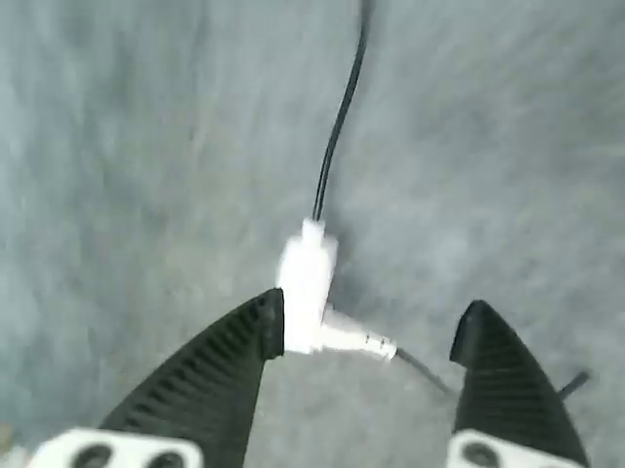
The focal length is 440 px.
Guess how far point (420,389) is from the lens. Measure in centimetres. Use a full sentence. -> The estimated depth of point (420,389) from the camera is 24.7 cm.
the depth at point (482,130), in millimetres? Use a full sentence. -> The camera sees point (482,130) at a depth of 204 mm.
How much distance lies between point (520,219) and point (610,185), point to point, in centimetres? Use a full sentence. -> Point (610,185) lies at a distance from point (520,219) of about 4.3 cm.
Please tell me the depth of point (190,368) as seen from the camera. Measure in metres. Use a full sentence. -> Point (190,368) lies at roughly 0.096 m from the camera.
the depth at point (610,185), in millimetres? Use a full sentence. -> Along the camera's viewing axis, point (610,185) is 210 mm out.
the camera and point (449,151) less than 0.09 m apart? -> No.
